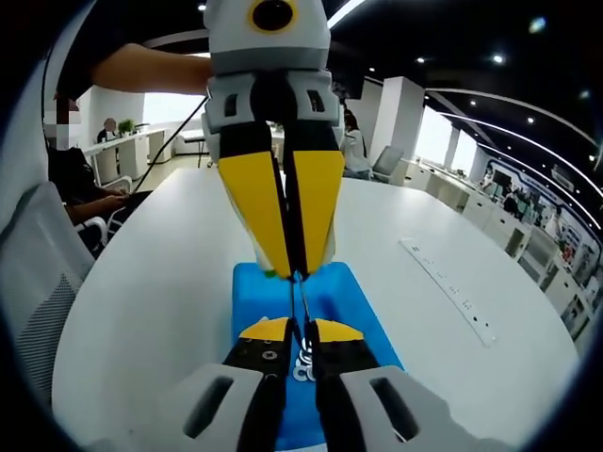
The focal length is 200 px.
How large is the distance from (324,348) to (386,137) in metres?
4.28

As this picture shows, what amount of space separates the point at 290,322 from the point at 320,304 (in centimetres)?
12.9

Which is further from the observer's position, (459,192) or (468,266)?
(459,192)

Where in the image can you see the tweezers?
(302,298)

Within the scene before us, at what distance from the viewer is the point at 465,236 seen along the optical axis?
50.5 cm

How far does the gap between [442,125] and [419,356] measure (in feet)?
19.57

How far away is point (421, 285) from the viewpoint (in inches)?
10.90

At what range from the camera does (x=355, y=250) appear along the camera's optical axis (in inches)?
13.26

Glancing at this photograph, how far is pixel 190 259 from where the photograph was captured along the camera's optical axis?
0.806 feet

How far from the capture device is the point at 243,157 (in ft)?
0.23

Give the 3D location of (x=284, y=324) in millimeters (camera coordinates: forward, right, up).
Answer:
(96, -10, -49)

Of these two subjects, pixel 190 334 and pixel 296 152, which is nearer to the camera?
pixel 296 152

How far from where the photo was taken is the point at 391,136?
11.014 ft

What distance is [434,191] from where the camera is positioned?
8.217ft

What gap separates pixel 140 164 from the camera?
2.26 meters

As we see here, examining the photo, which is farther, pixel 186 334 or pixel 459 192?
pixel 459 192

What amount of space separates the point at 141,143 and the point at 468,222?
3830 mm

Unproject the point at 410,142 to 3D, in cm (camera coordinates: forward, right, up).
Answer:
(351.0, 227.9, 186.4)
